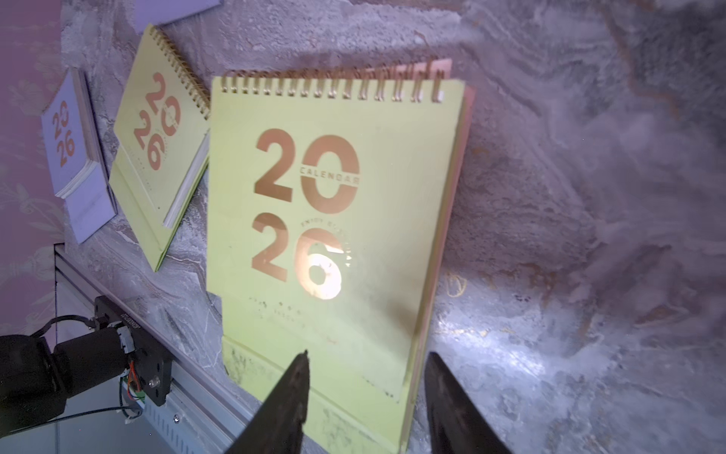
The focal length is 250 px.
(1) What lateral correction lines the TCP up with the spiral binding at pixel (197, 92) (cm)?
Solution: 15.9 to the left
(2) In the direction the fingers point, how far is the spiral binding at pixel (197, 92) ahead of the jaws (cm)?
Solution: 20.3
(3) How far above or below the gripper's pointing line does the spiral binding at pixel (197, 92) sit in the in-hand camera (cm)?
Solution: 8.4 up
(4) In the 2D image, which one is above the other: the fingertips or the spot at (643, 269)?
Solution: the spot at (643, 269)
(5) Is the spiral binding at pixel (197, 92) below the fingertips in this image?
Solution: no
